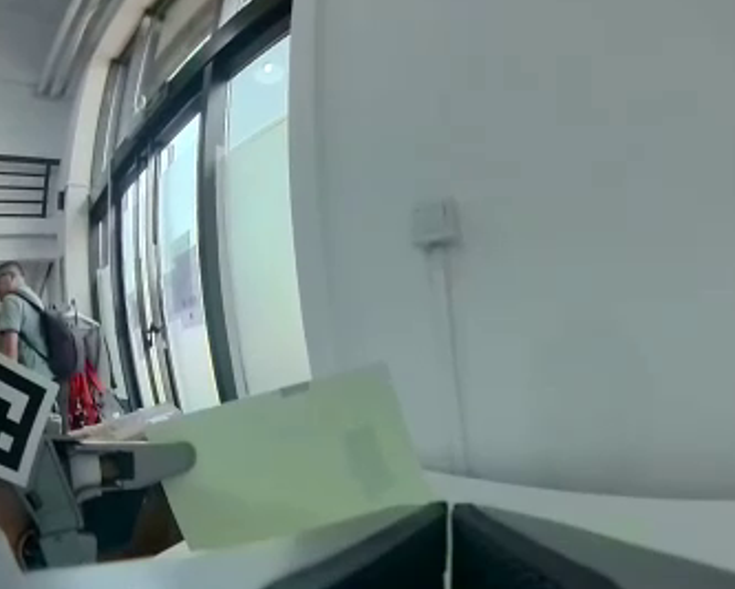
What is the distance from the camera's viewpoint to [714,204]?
1.068 ft

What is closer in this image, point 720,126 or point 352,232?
point 720,126

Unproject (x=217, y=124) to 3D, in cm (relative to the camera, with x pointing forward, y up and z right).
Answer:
(170.2, 88.8, -81.3)

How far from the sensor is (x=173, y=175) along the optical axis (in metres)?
2.031

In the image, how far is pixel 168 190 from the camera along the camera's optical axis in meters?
2.065

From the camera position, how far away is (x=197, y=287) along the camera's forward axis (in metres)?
1.777

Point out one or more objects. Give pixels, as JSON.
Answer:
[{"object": "folder", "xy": [296, 457]}]

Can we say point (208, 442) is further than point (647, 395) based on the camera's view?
No

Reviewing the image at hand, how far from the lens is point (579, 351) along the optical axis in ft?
1.513

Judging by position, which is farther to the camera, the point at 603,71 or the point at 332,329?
the point at 332,329

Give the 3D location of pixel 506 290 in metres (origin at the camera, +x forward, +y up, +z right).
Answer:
(0.545, 0.012, 0.241)

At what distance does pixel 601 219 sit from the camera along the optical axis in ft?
1.449

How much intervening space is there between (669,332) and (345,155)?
2.478 feet

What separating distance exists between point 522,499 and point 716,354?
400mm

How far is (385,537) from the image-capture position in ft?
0.250

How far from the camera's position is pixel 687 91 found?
0.341 metres

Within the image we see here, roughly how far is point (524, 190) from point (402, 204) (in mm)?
249

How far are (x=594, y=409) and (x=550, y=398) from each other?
80mm
